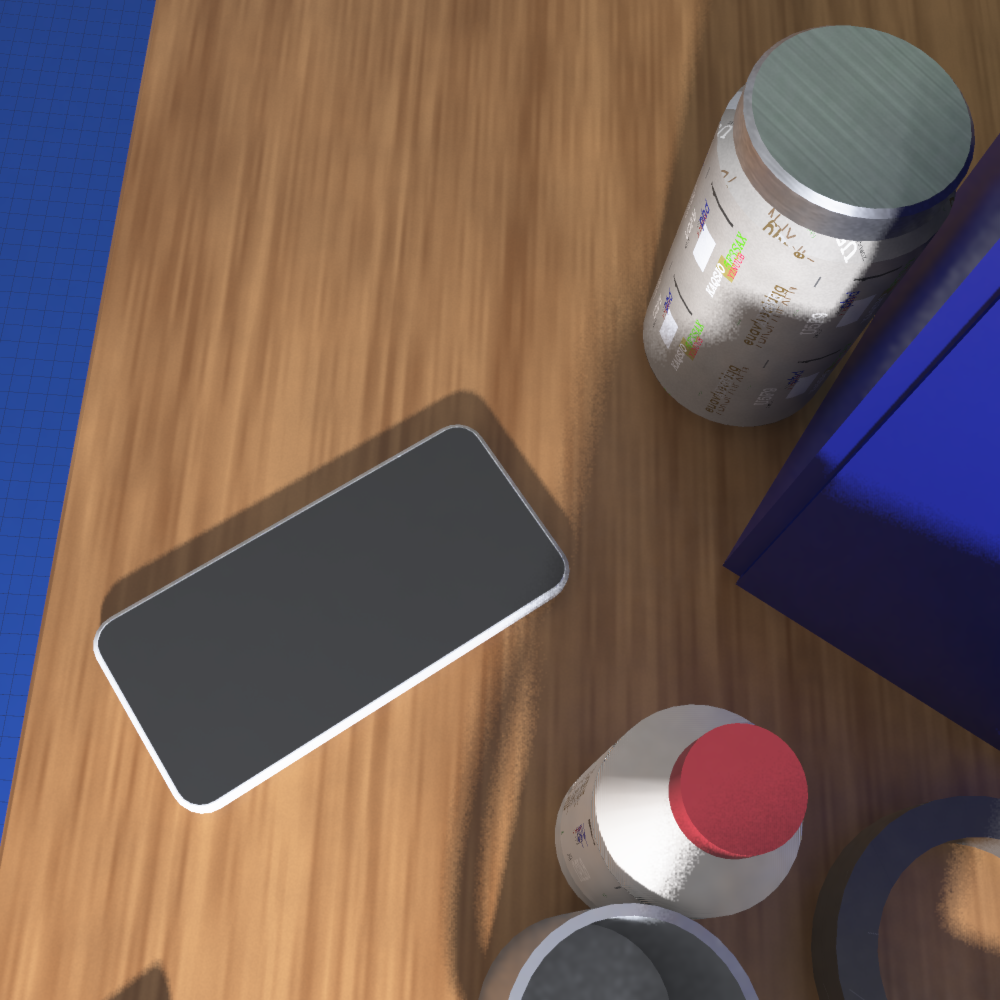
Q: teleop here, will the jar fit between the pads at 13 centimeters open? Yes or no?
A: Yes
Q: Work out how long the jar is. Measure in centimeters. Tell me briefly.
A: Around 14.9 centimeters long.
Q: need width of the phone
Measure in centimeters. Tell me briefly.
A: Close to 7.6 centimeters.
Q: Along the viewing direction, how far away is the jar? Measure in centimeters. Tell me briefly.
A: Close to 33.3 centimeters.
